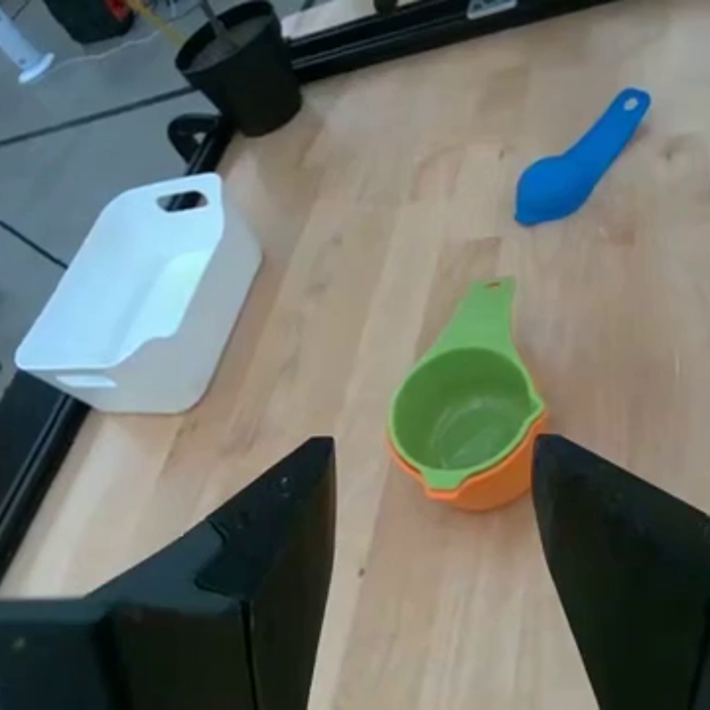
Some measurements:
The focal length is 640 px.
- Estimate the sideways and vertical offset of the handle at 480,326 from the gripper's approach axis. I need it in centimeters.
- 4.7 cm right, 5.0 cm down
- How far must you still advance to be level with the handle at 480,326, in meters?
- 0.252 m
